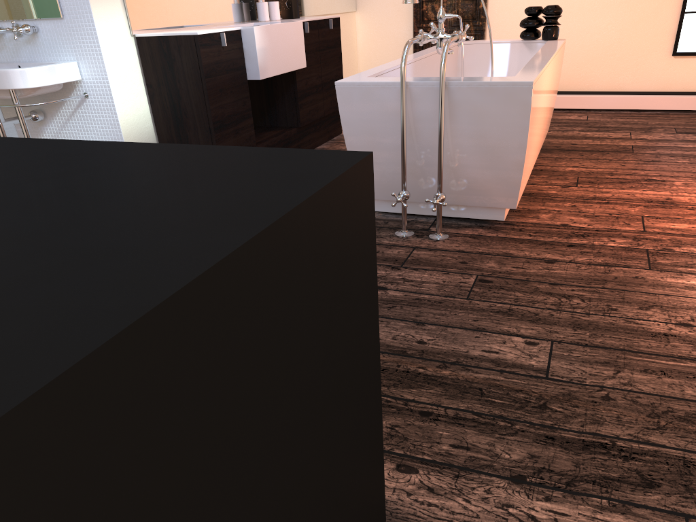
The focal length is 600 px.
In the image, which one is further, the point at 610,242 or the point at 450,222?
the point at 450,222

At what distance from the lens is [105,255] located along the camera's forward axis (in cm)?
54

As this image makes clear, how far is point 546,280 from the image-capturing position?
87.4 inches

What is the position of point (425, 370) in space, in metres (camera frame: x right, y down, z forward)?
(0.22, 0.24, 1.73)

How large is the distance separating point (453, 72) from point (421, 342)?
2.83 m

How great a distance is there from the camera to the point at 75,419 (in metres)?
0.38

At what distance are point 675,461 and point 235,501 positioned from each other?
1157 mm

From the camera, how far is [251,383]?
1.96ft

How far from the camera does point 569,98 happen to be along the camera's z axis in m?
5.17

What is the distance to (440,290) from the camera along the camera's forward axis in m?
2.19

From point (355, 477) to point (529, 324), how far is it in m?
1.12

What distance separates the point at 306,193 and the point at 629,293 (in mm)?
1751

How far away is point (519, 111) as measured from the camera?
2344 millimetres

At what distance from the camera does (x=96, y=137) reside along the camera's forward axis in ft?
10.2

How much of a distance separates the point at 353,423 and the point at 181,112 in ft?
8.58

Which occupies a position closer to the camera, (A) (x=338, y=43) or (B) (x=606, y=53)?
(A) (x=338, y=43)

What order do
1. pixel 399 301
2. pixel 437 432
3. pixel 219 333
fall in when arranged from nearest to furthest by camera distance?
1. pixel 219 333
2. pixel 437 432
3. pixel 399 301

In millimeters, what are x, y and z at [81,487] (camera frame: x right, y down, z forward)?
(-176, 134, 398)

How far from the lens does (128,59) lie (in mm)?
3023

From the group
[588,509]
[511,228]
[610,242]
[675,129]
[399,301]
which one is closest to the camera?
[588,509]

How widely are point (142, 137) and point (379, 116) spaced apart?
1.36 m

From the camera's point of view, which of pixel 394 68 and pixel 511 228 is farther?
pixel 394 68

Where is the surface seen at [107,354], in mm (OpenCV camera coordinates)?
(-160, 46, 400)
